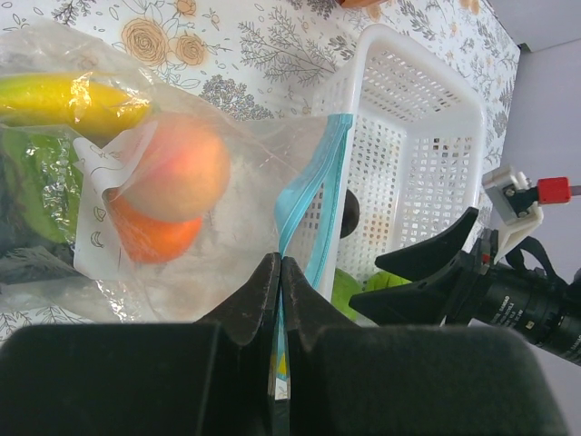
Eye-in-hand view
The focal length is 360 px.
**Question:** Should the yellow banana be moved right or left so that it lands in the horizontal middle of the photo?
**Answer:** right

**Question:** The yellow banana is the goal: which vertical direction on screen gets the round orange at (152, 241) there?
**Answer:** up

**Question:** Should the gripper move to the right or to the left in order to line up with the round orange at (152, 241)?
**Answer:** left

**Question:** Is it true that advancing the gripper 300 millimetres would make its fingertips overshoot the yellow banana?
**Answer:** Yes.

